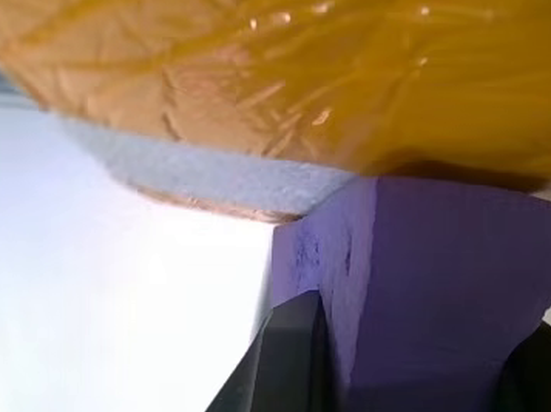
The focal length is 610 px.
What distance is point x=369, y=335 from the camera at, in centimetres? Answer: 6.4 centimetres.
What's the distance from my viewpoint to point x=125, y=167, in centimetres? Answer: 8.0 centimetres.
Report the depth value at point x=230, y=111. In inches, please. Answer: 2.5 inches.
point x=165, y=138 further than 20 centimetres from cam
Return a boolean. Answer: False
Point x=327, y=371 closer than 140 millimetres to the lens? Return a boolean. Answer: True
